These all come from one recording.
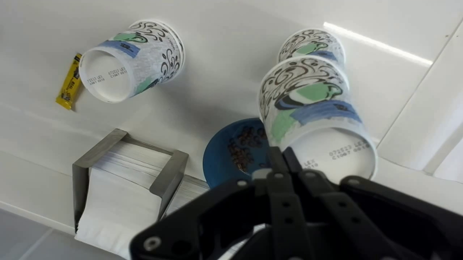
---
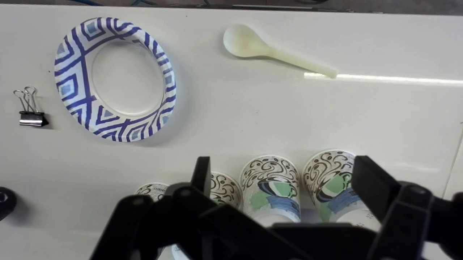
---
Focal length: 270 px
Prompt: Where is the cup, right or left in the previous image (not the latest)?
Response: left

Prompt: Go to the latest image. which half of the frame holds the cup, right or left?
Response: right

